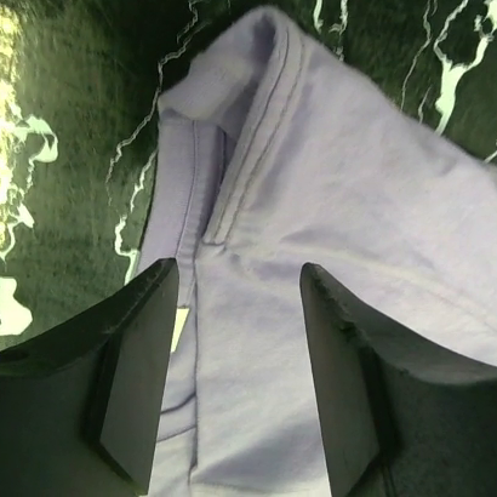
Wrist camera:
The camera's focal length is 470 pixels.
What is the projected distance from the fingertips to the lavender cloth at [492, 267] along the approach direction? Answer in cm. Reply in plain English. 5.3 centimetres.
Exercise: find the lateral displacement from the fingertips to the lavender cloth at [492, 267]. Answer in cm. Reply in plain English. That's 12.8 centimetres to the right.
